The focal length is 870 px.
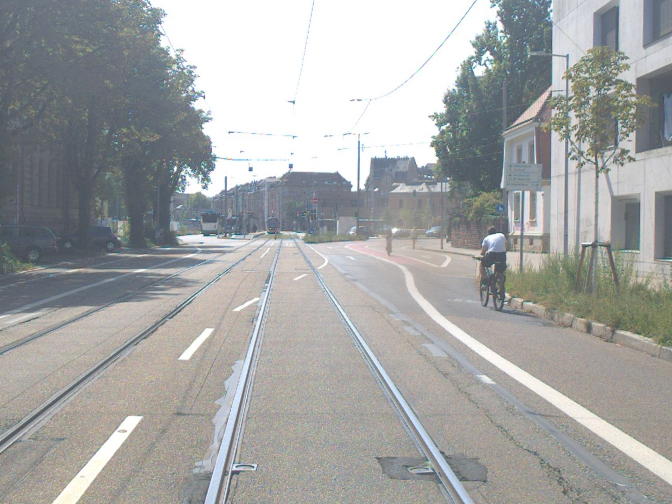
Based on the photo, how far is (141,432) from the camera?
21.9 ft

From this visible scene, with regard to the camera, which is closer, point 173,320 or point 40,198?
point 173,320

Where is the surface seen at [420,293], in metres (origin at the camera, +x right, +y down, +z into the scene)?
(2.06, 0.95, 21.48)

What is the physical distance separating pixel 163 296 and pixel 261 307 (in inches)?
121

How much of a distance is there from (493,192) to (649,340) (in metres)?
57.4

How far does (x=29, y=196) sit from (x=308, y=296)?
38770 mm

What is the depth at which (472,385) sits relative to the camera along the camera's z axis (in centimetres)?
861

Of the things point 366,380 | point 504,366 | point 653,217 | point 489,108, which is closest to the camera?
point 366,380

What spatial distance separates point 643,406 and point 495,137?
6799 cm

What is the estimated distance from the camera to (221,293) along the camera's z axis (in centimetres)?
1985

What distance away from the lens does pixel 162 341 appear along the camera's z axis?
11.6 meters

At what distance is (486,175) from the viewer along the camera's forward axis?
76.2 metres

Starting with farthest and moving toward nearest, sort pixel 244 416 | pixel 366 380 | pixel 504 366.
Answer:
1. pixel 504 366
2. pixel 366 380
3. pixel 244 416

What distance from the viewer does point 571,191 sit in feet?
122

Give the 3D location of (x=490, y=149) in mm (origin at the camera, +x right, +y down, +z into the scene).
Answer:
(13027, -8300, 74092)

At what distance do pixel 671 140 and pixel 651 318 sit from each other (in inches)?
761

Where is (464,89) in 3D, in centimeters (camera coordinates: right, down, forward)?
(1155, -1391, 7826)

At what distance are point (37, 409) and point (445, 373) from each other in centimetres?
422

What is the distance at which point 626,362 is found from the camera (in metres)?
11.0

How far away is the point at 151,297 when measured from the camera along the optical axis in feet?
61.7

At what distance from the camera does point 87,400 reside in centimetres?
783

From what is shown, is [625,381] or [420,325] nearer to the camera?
[625,381]

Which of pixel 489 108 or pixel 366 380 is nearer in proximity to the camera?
pixel 366 380
